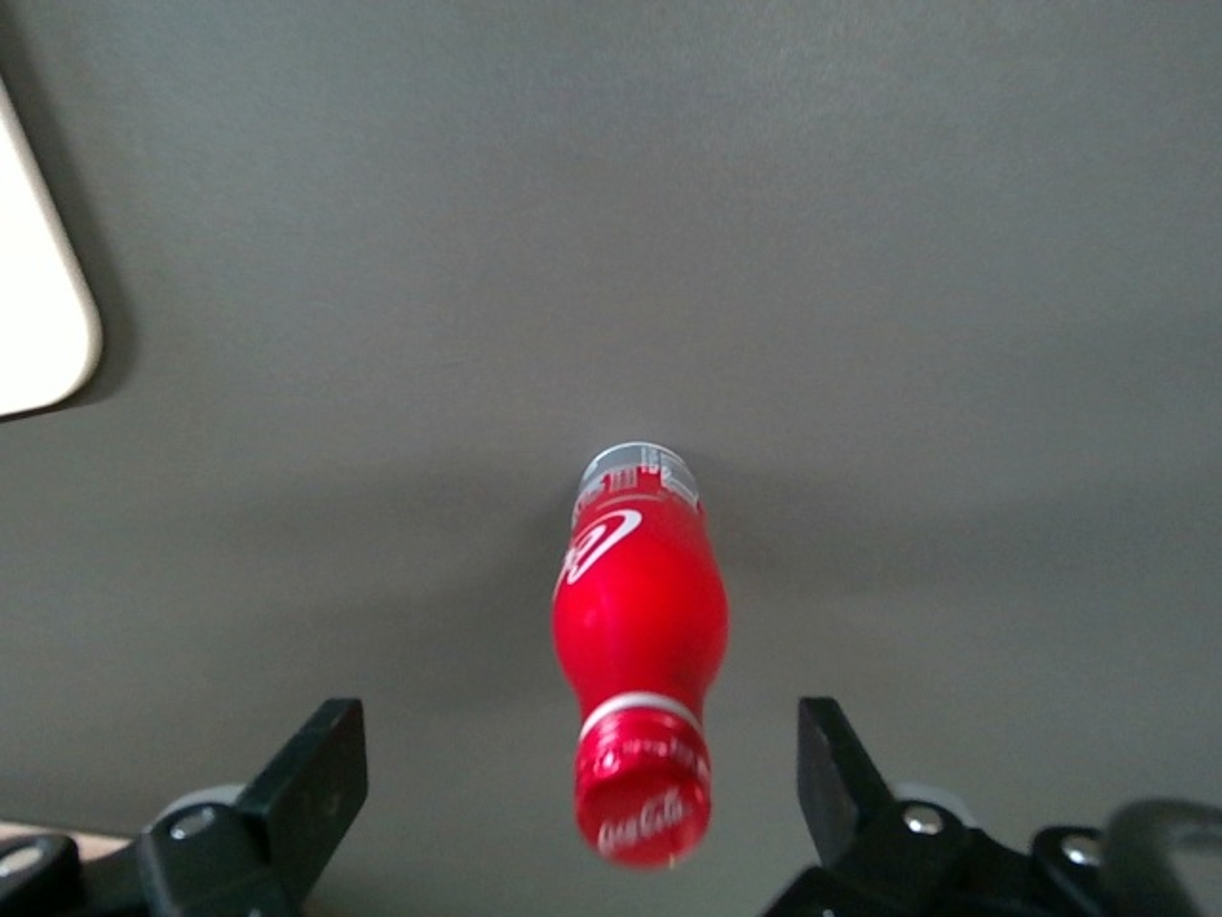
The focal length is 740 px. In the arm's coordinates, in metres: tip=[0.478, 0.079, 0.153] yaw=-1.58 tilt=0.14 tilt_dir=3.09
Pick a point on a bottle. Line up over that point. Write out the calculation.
Bottle: pixel (638, 606)
Where the gripper would land: (573, 712)
Gap right in the picture ≈ 0.015 m
Gap up in the picture ≈ 0.011 m
Picture right, in the arm's axes = (cos(yaw), sin(yaw)) = (cos(-1.58), sin(-1.58)) = (-0.009, -1.000)
Picture up, in the arm's axes = (-sin(yaw), cos(yaw)) = (1.000, -0.009)
Move = gap right × picture right + gap up × picture up = 0.015 × (-0.009, -1.000) + 0.011 × (1.000, -0.009) = (0.011, -0.015) m
New position = tip + move = (0.478, 0.079) + (0.011, -0.015) = (0.489, 0.064) m
Distance to move = √(0.011² + (-0.015)²) = 0.019 m
Lined up already (within 0.02 m)? 0.019 < 0.02, so yes
